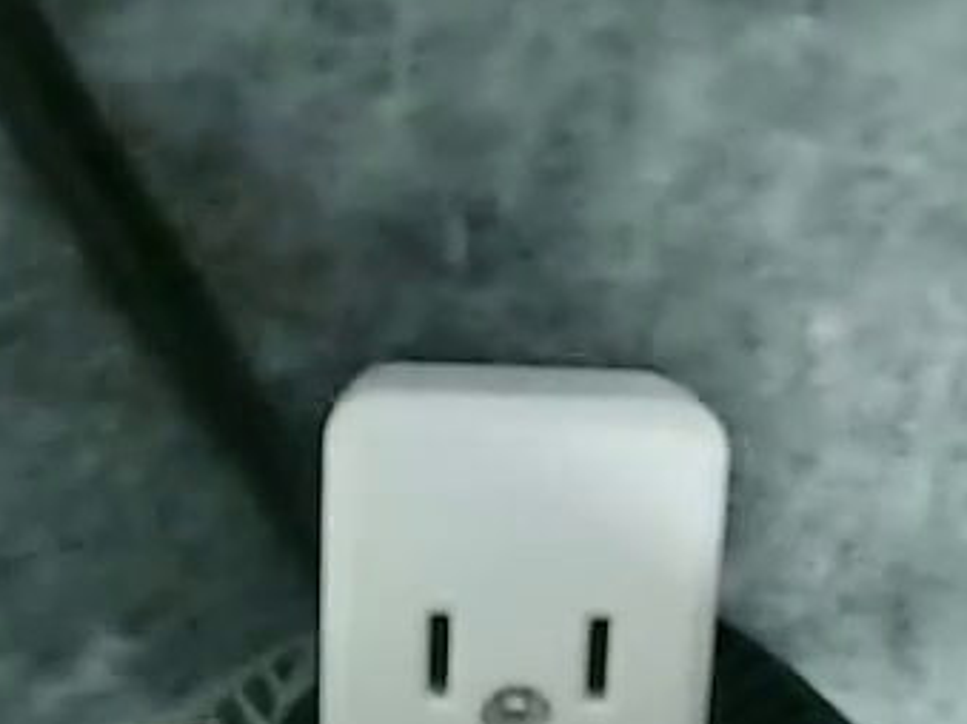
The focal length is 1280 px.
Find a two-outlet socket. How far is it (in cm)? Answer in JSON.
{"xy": [526, 517], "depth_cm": 10.3}
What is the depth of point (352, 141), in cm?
12.1
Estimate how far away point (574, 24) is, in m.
0.114
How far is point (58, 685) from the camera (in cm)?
15.2
